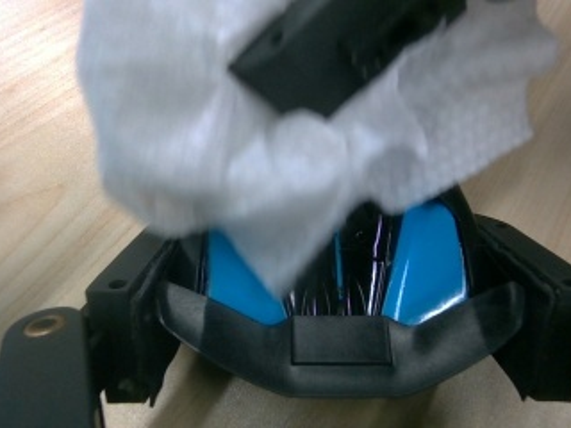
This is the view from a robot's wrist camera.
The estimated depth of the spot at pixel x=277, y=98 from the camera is 6.9 cm.
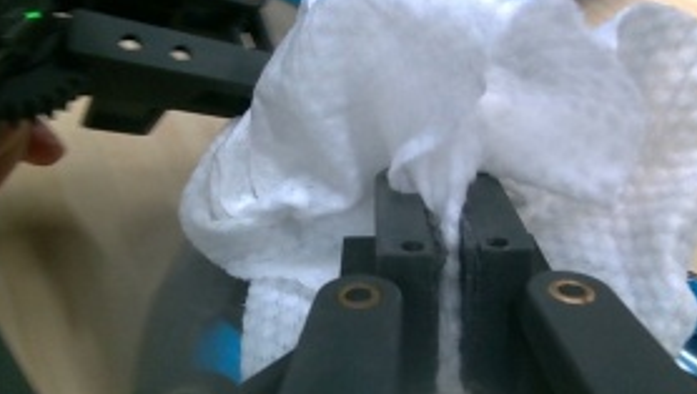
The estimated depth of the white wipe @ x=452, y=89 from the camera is 9.1 cm.
